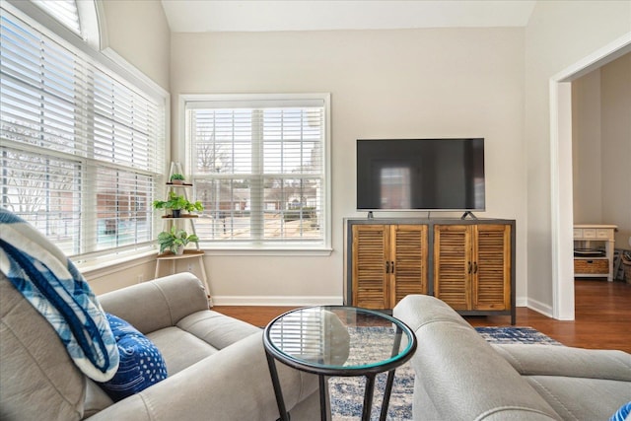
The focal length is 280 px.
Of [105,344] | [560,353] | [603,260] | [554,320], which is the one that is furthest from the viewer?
[603,260]

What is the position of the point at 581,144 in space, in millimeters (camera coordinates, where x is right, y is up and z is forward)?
(4164, 1035, 4457)

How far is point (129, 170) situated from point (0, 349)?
7.66 ft

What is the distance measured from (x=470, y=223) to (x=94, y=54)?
3318mm

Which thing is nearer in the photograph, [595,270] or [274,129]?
[274,129]

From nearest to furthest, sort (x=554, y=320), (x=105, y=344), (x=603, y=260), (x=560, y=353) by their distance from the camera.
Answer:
(x=105, y=344) → (x=560, y=353) → (x=554, y=320) → (x=603, y=260)

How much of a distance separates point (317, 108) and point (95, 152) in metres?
2.05

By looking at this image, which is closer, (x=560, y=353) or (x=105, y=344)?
(x=105, y=344)

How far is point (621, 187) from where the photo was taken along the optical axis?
421 cm

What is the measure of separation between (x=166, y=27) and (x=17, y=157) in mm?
2130

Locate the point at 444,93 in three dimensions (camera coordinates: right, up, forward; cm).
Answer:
(136, 124, 302)

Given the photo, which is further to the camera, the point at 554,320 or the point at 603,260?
the point at 603,260

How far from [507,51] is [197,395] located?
3896 millimetres

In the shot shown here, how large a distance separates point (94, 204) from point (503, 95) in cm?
393

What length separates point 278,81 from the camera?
307 cm

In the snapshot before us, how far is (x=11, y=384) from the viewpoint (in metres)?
0.54

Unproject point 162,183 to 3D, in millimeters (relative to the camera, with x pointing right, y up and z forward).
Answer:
(-1618, 281, 3002)

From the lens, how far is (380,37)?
302 cm

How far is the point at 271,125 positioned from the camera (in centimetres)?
311

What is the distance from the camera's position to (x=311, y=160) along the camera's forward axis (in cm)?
312

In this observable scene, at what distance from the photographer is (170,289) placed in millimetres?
1509

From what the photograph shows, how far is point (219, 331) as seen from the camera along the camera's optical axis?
1333 mm

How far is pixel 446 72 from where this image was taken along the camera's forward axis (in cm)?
301
